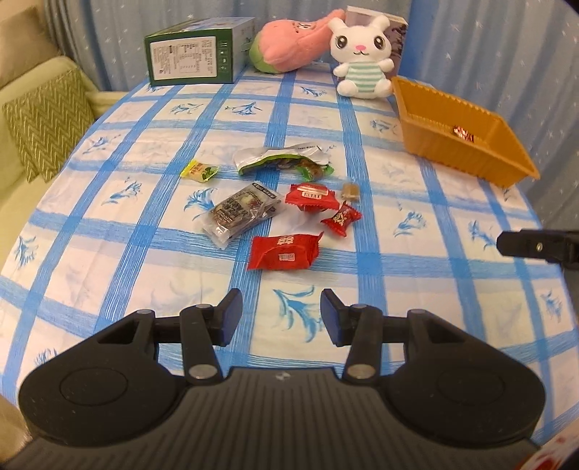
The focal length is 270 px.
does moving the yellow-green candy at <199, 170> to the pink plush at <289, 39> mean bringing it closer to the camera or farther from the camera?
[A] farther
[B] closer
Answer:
A
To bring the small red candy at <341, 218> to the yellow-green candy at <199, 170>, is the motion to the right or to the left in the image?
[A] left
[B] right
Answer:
A
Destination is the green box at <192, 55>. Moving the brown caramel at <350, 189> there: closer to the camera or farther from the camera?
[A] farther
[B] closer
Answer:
A
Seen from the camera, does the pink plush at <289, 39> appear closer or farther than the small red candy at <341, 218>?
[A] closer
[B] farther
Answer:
B
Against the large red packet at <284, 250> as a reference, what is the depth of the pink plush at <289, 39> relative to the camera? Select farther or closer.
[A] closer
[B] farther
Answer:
B
